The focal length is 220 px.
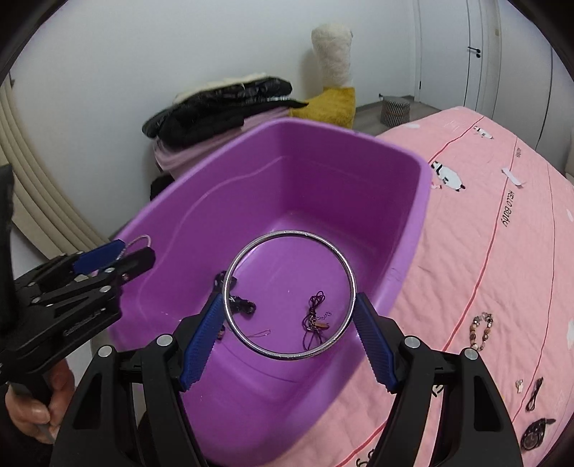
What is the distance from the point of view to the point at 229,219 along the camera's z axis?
0.33 meters

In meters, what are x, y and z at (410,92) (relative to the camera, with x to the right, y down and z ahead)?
(1.625, -2.025, 2.058)

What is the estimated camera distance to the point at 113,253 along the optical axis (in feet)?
0.51

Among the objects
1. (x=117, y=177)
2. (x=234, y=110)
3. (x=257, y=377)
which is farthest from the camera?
(x=117, y=177)

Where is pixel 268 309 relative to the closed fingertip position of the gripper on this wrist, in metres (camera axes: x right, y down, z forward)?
(-0.031, 0.062, 0.196)

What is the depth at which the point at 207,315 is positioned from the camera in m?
0.09

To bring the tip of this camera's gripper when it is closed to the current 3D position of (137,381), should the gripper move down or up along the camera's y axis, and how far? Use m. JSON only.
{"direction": "down", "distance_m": 0.017}

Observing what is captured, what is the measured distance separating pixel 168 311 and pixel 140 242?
11.7 cm

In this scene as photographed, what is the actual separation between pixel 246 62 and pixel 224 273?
55.77 inches

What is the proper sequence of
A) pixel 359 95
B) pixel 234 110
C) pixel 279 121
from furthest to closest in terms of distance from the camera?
pixel 359 95, pixel 234 110, pixel 279 121

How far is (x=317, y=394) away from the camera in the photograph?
10.1cm

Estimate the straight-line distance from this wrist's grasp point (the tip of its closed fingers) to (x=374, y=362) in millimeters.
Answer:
64

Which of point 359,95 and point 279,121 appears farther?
point 359,95

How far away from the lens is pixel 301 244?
0.39 metres

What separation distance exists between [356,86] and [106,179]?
225.5 centimetres

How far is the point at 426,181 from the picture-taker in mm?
197

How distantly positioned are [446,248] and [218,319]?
0.41 meters

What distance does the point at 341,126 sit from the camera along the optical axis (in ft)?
4.48

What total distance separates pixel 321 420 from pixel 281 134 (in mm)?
418

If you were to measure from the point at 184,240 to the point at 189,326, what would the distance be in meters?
0.21

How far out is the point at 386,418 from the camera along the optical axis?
20.7cm

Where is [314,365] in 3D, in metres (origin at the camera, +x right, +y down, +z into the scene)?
(0.036, 0.163, 0.266)

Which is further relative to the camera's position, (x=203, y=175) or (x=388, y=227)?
(x=388, y=227)

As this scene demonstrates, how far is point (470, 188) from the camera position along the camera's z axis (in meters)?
0.42

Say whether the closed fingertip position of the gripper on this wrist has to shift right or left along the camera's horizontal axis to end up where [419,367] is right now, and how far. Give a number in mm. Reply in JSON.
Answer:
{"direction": "right", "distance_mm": 44}

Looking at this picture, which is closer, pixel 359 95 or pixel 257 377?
pixel 257 377

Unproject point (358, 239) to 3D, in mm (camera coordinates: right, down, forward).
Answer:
(122, -10, 373)
